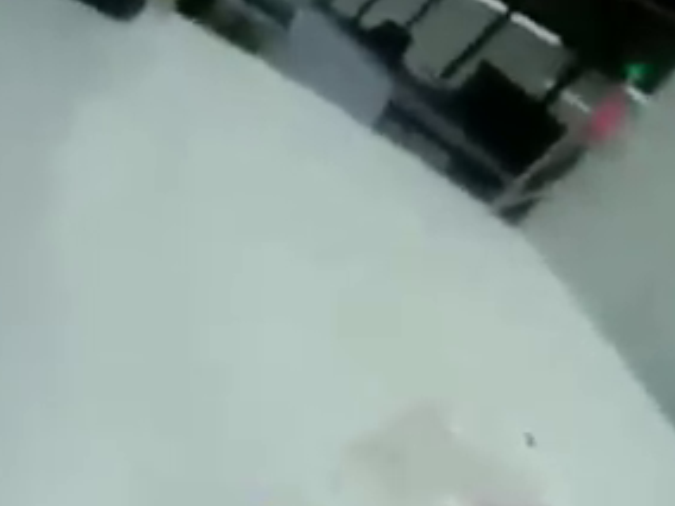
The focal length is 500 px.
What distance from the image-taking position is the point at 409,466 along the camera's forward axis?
7.62 inches

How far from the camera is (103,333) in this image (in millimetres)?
147

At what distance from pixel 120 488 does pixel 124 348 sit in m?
0.049

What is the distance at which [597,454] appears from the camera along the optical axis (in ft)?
1.131

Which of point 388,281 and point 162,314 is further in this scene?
point 388,281

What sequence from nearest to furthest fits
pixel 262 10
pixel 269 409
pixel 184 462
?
pixel 184 462 < pixel 269 409 < pixel 262 10

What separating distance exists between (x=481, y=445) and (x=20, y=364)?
0.220 metres

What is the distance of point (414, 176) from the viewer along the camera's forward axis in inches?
25.46

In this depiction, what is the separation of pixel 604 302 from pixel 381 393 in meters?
2.446

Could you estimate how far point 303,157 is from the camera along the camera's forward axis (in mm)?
403

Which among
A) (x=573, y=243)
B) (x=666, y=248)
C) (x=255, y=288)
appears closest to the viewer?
(x=255, y=288)

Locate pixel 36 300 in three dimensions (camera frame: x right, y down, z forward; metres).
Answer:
(-0.095, 0.012, 0.138)

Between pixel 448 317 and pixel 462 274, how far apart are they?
0.115 m

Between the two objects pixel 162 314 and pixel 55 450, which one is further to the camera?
pixel 162 314

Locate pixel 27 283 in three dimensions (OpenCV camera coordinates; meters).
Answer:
(-0.100, 0.007, 0.139)

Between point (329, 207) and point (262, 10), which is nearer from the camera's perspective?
point (329, 207)

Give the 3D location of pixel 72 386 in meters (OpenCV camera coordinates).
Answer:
(-0.076, 0.035, 0.125)

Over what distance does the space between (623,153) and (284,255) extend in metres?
2.616

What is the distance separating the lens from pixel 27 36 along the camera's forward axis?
0.249 m

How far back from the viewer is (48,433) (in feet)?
0.359

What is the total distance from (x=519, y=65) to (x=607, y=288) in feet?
7.021

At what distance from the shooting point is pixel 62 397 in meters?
0.120

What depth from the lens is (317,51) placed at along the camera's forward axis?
2329mm
